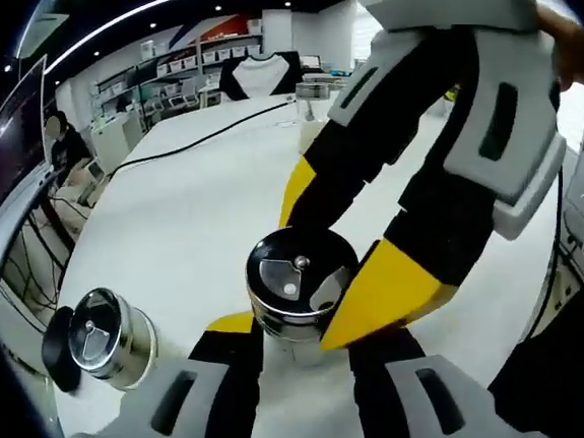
Of the two, the white table at (x=179, y=229) and the seasoning bottle at (x=301, y=293), the farther is the white table.
Taking depth into account, the white table at (x=179, y=229) and the spot at pixel (x=374, y=51) are 255 millimeters apart.
The distance of the spot at pixel (x=334, y=86) from the seasoning bottle at (x=301, y=293) is about 2721 millimeters.
